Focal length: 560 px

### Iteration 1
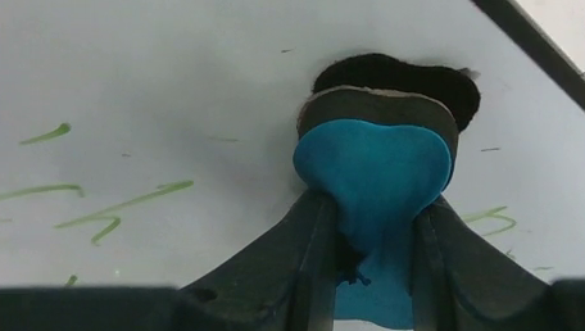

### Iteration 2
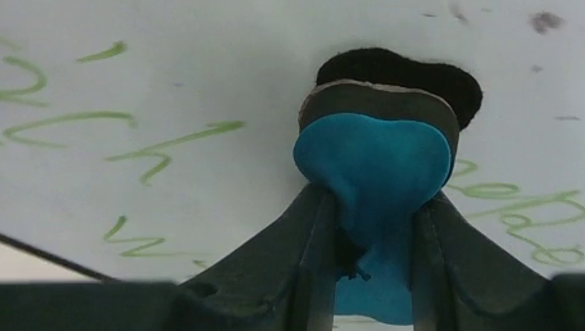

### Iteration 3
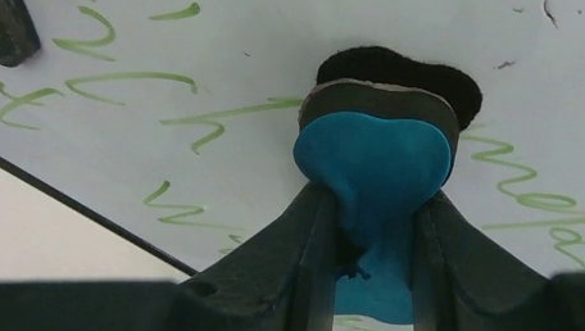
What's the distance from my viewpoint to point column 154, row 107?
155 millimetres.
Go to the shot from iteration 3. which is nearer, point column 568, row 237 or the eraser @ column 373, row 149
The eraser @ column 373, row 149.
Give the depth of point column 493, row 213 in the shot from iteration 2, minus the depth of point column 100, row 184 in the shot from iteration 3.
-44 millimetres.
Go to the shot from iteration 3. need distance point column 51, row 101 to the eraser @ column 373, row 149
98 millimetres.
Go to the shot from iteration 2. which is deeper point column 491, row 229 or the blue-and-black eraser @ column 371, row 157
Point column 491, row 229.
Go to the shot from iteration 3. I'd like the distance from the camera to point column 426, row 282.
102 millimetres.
